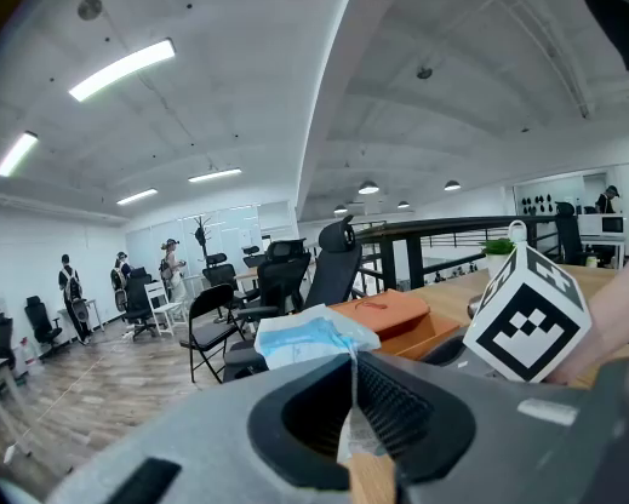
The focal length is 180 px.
Prompt: How far away from the viewer does the surface at (419, 108) sit (cm)? Format: JSON
Response: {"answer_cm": 304}

Prompt: If I'm looking through this camera, how far away is the surface at (367, 116) (cm)? Format: JSON
Response: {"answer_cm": 348}

Prompt: what depth is the surface at (216, 207) at
In cm, please. Format: JSON
Response: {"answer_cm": 495}

